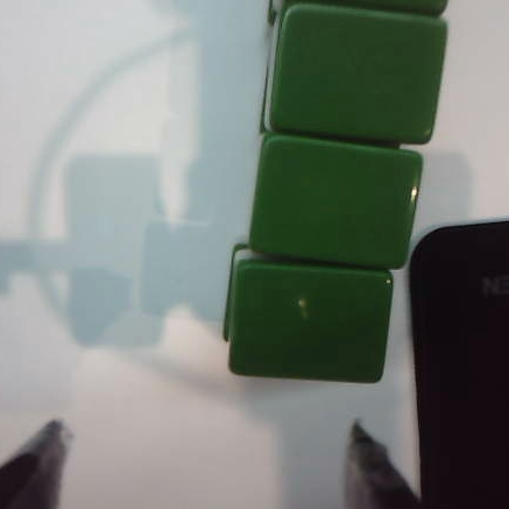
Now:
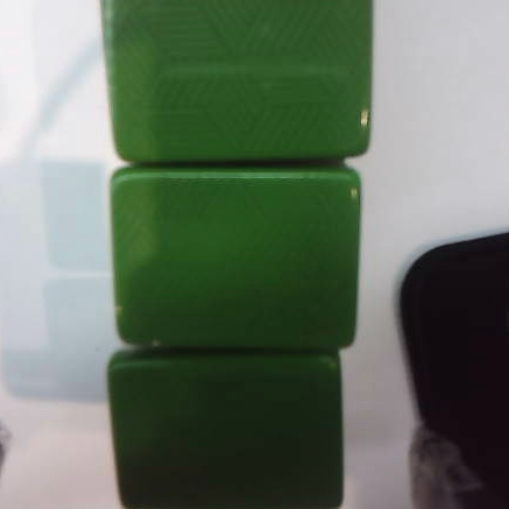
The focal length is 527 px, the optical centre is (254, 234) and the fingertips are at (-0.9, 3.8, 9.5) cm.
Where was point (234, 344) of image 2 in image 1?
[328, 258]
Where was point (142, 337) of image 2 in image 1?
[268, 247]
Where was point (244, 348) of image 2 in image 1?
[332, 263]
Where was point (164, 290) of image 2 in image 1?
[289, 216]
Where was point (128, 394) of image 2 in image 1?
[251, 287]
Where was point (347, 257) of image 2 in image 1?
[409, 209]
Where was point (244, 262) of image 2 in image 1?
[344, 204]
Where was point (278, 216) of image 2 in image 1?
[371, 176]
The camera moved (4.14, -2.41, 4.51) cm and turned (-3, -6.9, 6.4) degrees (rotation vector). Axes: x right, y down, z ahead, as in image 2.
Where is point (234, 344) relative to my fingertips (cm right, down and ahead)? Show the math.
Same point in image 1: (328, 258)
Lens distortion: small
Without the rotation = (328, 258) rotated by (3, 6.9, -6.4) degrees = (395, 218)
Parallax in x = 395 - 234 = 161 px
Pixels from centre = 395 - 254 = 141 px
Depth = (focal length * move right - pixels from centre * move ahead) / parallax = (527 * 4.14 - 141 * 4.51) / 161 = (2181.78 - 635.91) / 161 = 1545.87 / 161 = 9.6 cm
Right of the camera = (x - centre x) * depth / focal length = (234 - 254) * 9.6 / 527 = -0.4 cm
Down from the camera = (y - centre y) * depth / focal length = (344 - 234) * 9.6 / 527 = 2.0 cm
From the fingertips = (right, down, depth) - fingertips = (-0.4, 2.0, 9.6) - (-0.9, 3.8, 9.5) = (0.5, -1.8, 0.1) cm
Is that point where the fingertips would close? maybe
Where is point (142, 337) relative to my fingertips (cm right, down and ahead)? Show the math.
Same point in image 1: (268, 247)
Lens distortion: small
Without the rotation = (268, 247) rotated by (3, 6.9, -6.4) degrees = (332, 214)
Parallax in x = 332 - 142 = 190 px
Pixels from centre = 332 - 254 = 78 px
Depth = (focal length * move right - pixels from centre * move ahead) / parallax = (527 * 4.14 - 78 * 4.51) / 190 = (2181.78 - 351.78) / 190 = 1830 / 190 = 9.6 cm
Right of the camera = (x - centre x) * depth / focal length = (142 - 254) * 9.6 / 527 = -2.0 cm
Down from the camera = (y - centre y) * depth / focal length = (337 - 234) * 9.6 / 527 = 1.9 cm
From the fingertips = (right, down, depth) - fingertips = (-2.0, 1.9, 9.6) - (-0.9, 3.8, 9.5) = (-1.1, -1.9, 0.1) cm
Is that point where the fingertips would close? maybe
